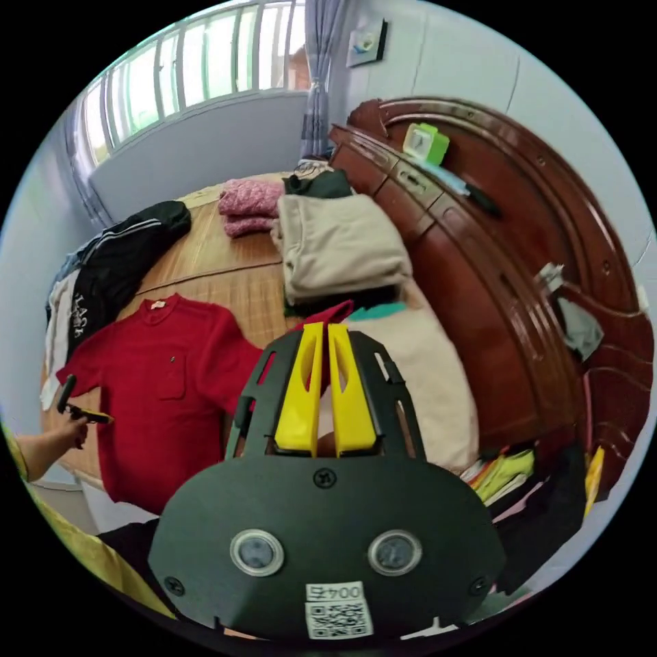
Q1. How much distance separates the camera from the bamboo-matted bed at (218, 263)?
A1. 681 millimeters.

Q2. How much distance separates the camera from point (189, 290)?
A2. 613 millimeters.

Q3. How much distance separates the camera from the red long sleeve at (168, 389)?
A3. 464 millimeters.

